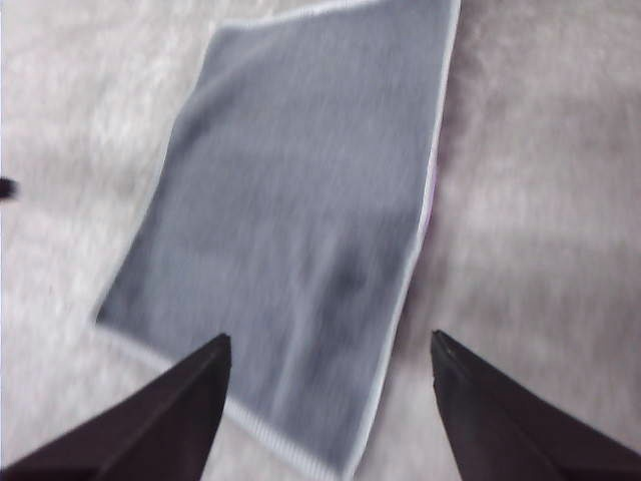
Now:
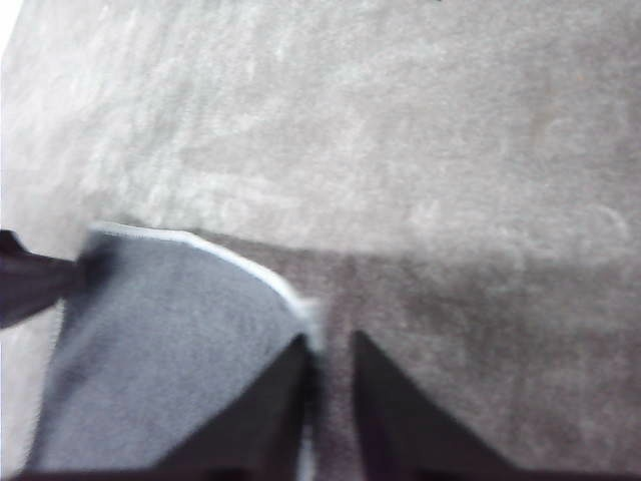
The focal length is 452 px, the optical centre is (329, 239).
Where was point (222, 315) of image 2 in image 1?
[344, 52]
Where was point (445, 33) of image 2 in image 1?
out of view
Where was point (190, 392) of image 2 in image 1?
[319, 103]
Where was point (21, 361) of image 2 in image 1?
[118, 152]
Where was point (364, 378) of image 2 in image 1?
on the gripper
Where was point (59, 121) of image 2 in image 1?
out of view
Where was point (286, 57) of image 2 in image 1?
out of view
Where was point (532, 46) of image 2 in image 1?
out of view
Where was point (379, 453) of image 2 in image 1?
on the gripper
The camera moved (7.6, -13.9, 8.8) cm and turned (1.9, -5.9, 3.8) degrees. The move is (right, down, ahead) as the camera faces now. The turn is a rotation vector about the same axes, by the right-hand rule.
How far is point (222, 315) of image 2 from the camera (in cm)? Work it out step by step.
In image 1: (344, 52)
Lens distortion: small
Corrected for the turn = (344, 52) rotated by (-1.9, 5.9, -3.8) degrees = (378, 66)
Disparity in y = 66 - 315 = -249 px
Pixels from centre = 66 - 239 = -173 px
Depth = (focal length * move down - pixels from centre * move ahead) / disparity = (452 * (-13.9) - (-173) * 8.8) / (-249) = (-6282.8 - (-1522.4)) / (-249) = -4760.4 / (-249) = 19.1 cm
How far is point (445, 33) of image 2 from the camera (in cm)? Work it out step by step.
In image 1: out of view, so can't triangulate
Depth by eye ≈ 15.6 cm
